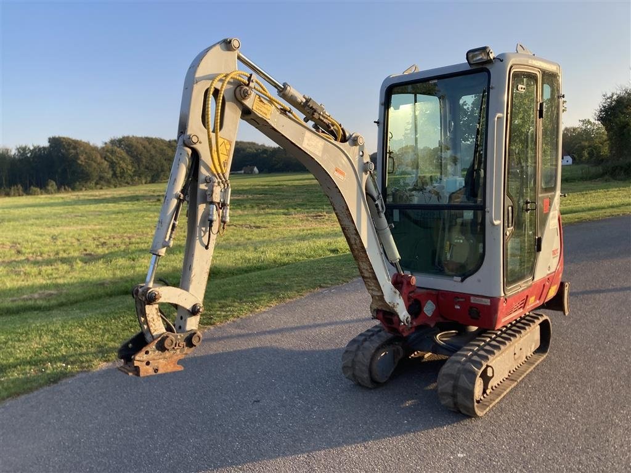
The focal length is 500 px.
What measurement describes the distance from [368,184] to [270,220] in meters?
22.1

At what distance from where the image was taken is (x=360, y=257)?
4516 millimetres

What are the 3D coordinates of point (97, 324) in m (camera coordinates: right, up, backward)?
(-3.25, -1.31, -7.50)

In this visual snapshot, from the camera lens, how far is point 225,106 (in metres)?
3.45

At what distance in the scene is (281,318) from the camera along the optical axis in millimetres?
7465

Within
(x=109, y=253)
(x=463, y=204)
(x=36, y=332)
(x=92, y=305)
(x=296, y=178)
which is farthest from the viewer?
(x=296, y=178)

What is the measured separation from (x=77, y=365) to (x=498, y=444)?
4.69 metres

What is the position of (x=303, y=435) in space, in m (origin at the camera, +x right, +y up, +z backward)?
(-0.10, -1.66, -4.20)

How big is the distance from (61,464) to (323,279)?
613 centimetres

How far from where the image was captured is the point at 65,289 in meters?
10.8

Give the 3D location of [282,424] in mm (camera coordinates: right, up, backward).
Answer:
(-288, -1645, -4391)

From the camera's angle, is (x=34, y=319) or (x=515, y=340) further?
(x=34, y=319)

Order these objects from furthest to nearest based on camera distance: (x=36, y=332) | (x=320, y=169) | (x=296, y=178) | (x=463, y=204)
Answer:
(x=296, y=178)
(x=36, y=332)
(x=463, y=204)
(x=320, y=169)

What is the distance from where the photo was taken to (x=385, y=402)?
4.74 m

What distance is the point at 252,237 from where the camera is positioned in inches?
775

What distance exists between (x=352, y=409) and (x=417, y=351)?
1.11 metres

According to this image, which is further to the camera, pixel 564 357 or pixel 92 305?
pixel 92 305

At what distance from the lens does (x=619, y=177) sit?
33.6 metres

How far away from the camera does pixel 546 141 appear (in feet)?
17.0

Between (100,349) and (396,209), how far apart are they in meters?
4.16

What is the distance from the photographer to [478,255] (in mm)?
4762

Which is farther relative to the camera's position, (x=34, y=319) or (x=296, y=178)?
(x=296, y=178)

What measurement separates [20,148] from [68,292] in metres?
70.1
